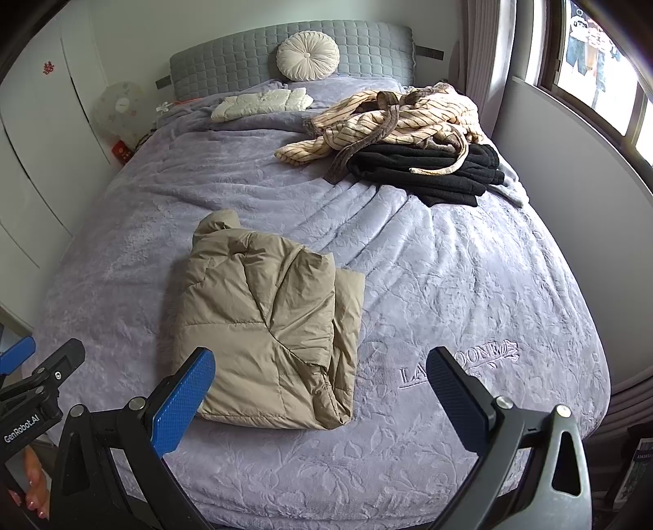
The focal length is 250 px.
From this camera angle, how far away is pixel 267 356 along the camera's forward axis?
0.971 feet

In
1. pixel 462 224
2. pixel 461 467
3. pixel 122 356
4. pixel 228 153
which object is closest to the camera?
pixel 461 467

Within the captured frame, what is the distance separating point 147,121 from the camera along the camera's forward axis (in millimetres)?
1419

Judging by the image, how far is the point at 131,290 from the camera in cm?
49.6

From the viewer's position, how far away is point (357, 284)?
1.242 feet

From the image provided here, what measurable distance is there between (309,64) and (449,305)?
1.458 m

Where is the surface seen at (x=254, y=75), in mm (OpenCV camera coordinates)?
(-418, -1289, 1180)

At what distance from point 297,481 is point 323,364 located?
179mm

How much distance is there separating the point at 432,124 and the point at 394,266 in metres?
0.431

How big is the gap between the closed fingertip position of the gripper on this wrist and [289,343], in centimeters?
18.6

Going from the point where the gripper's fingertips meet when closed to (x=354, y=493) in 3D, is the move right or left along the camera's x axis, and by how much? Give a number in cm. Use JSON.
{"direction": "right", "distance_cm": 4.5}

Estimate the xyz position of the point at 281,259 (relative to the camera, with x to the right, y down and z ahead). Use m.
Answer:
(-0.055, -0.026, 0.353)

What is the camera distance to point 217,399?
26.6 cm

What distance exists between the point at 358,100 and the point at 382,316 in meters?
0.726

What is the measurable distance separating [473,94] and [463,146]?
110.9 centimetres

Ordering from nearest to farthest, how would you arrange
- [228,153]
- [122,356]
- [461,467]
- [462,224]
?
[461,467] < [122,356] < [462,224] < [228,153]

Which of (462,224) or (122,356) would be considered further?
(462,224)

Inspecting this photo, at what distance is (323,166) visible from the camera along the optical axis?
684mm

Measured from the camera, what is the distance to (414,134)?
0.556 meters

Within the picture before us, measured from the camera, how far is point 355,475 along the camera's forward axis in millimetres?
263

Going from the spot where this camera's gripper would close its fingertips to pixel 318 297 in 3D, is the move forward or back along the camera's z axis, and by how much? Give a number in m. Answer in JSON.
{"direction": "forward", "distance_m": 0.200}

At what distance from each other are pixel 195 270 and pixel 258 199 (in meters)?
0.329

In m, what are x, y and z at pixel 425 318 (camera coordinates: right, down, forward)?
(0.180, 0.070, 0.404)

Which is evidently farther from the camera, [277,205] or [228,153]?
[228,153]

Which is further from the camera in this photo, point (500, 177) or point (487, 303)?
point (500, 177)

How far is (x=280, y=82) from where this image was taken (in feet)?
3.938

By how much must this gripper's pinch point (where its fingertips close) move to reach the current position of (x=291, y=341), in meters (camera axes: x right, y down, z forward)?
(-0.037, 0.043, 0.178)
